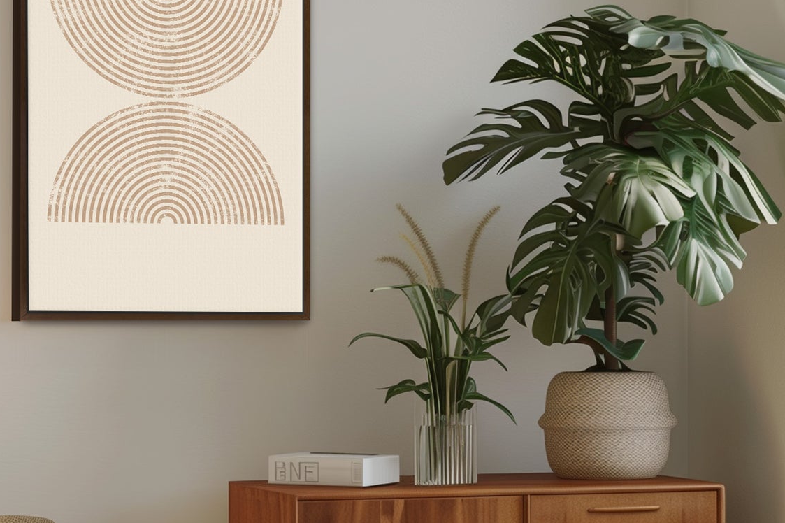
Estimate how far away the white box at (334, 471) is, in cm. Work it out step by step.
Edges: (268, 467), (399, 471)
Real size ~ 31.0 cm
Size in the image = sqrt((399 - 268)**2 + (471 - 467)**2) = 131 px
Focal length ~ 1490 px
Distance from the camera = focal length * real size / size in the image = 1490 * 31.0 / 131 = 352.6 cm
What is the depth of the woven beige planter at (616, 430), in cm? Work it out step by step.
Edges: (538, 421), (677, 421)
Real size ~ 34.2 cm
Size in the image = 677 - 538 = 139 px
Distance from the camera = focal length * real size / size in the image = 1490 * 34.2 / 139 = 366.6 cm
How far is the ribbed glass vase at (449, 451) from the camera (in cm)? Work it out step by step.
Edges: (445, 414), (445, 485)
Real size ~ 17.0 cm
Size in the image = 485 - 414 = 71 px
Distance from the camera = focal length * real size / size in the image = 1490 * 17.0 / 71 = 356.8 cm
